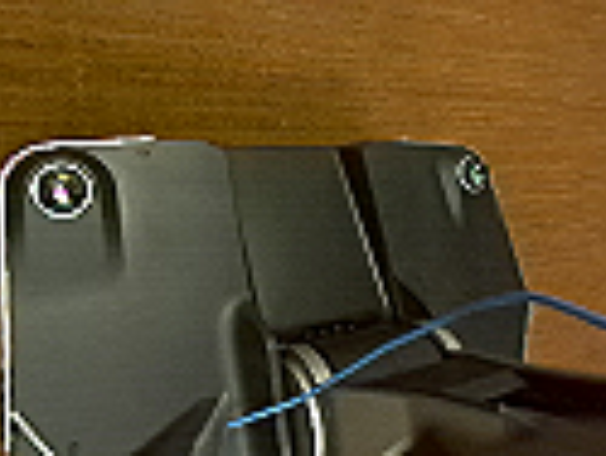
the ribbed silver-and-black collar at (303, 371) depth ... 39.4 centimetres
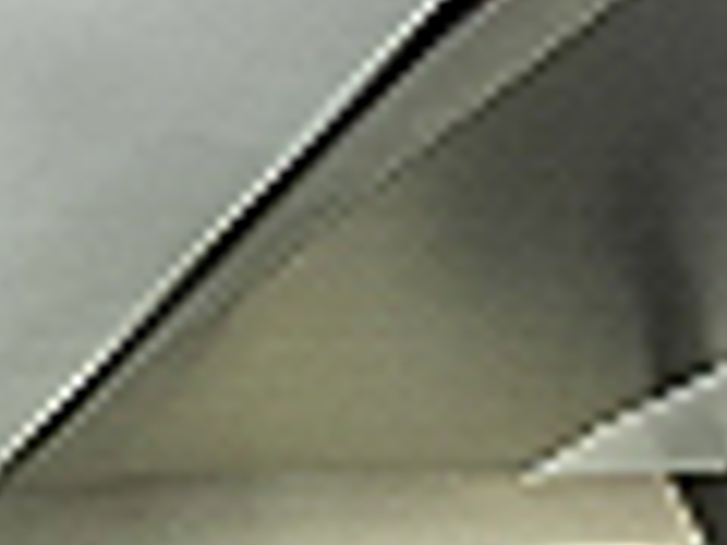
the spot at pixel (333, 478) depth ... 116.1 centimetres
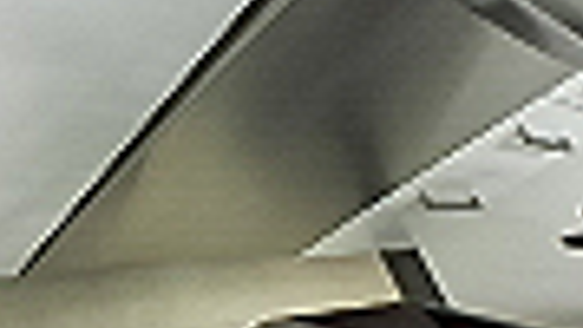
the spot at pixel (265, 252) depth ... 117.4 centimetres
